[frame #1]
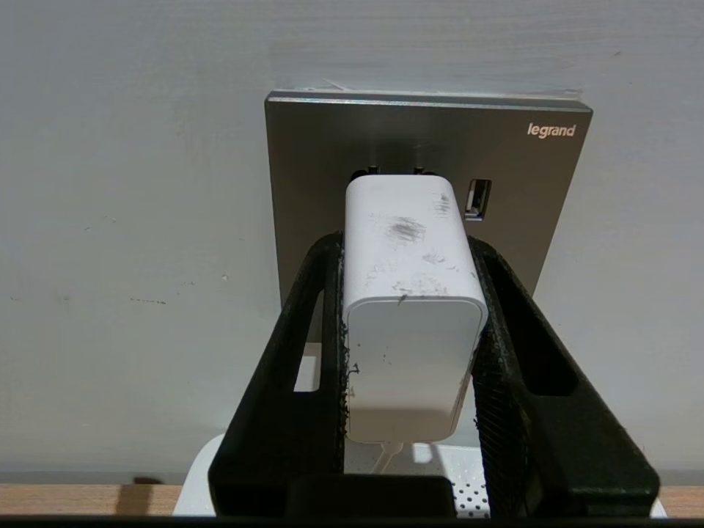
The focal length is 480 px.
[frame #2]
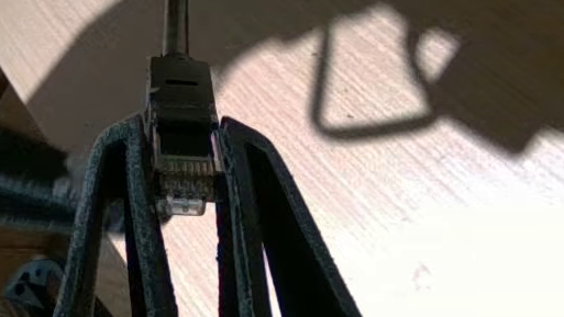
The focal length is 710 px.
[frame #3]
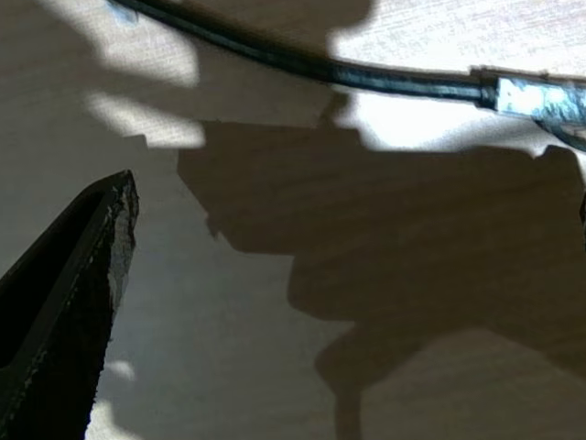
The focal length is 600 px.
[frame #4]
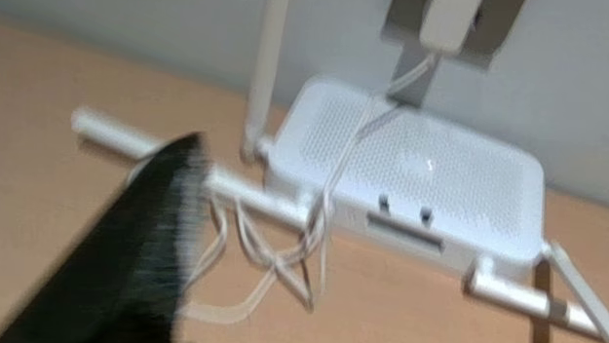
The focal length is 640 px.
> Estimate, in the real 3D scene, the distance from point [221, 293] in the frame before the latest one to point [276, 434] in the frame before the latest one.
4.2 centimetres
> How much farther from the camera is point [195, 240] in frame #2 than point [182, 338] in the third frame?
21.2 centimetres
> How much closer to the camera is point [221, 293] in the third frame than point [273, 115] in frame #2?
19.9 centimetres
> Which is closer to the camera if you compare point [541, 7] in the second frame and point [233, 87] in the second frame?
point [541, 7] in the second frame
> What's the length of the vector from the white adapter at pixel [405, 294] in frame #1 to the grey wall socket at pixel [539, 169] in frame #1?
6.3 centimetres
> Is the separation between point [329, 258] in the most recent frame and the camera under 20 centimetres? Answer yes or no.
no
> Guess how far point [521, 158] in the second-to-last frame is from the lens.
14.0 centimetres
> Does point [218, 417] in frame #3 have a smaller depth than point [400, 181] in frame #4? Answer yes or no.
yes
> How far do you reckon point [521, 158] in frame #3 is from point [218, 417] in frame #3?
10.4 centimetres
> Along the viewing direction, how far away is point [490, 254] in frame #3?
14.5 centimetres
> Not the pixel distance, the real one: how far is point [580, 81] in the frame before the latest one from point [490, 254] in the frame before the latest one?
4.5 centimetres
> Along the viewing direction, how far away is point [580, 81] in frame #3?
13.4 centimetres
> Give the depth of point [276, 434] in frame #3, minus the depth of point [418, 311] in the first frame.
6.6 centimetres
